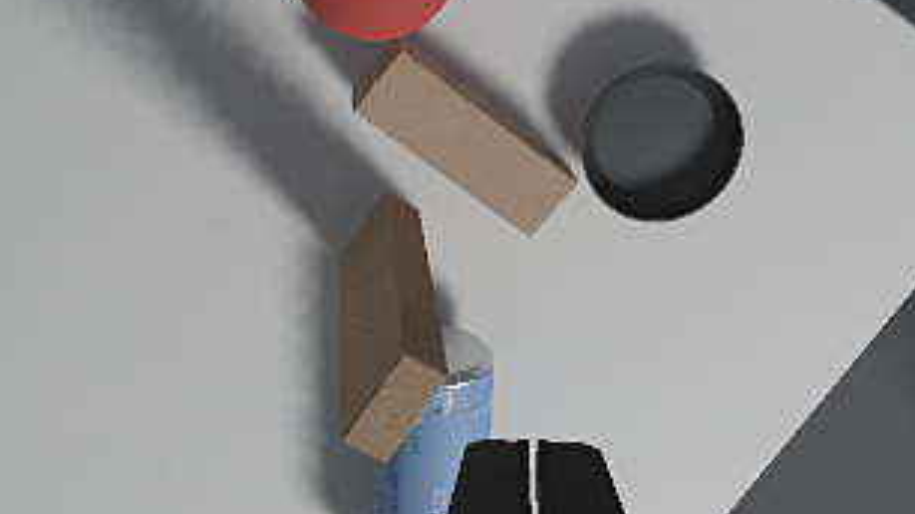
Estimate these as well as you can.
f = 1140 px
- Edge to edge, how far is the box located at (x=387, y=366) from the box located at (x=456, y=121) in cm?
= 2.6
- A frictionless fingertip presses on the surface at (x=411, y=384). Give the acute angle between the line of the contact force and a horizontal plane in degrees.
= 90
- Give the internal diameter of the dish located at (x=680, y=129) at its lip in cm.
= 7.1
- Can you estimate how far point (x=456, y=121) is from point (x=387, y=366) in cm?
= 13.0
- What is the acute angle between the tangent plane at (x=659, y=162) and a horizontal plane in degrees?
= 0
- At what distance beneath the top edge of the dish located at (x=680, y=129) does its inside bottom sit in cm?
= 1.4
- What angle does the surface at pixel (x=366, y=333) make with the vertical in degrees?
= 0
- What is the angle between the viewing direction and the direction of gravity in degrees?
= 25
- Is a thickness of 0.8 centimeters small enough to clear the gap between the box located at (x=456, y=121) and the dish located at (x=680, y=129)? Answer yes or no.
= no
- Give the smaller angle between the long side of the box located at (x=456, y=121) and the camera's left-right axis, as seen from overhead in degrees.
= 39
